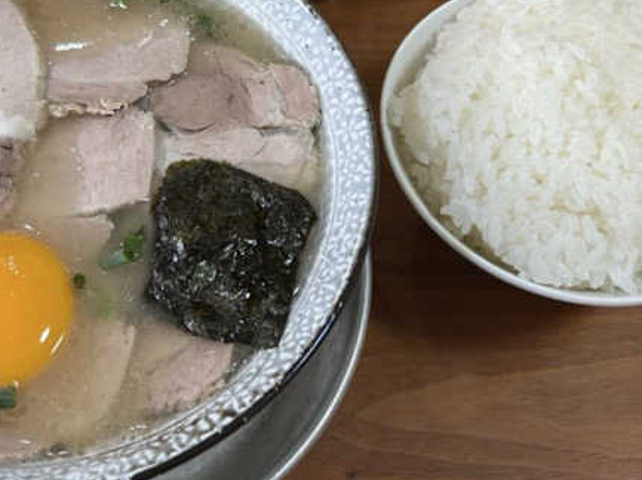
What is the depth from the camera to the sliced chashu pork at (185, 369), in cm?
26.1
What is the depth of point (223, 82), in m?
0.304
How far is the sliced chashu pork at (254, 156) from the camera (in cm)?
29.0
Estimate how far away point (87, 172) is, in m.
0.296
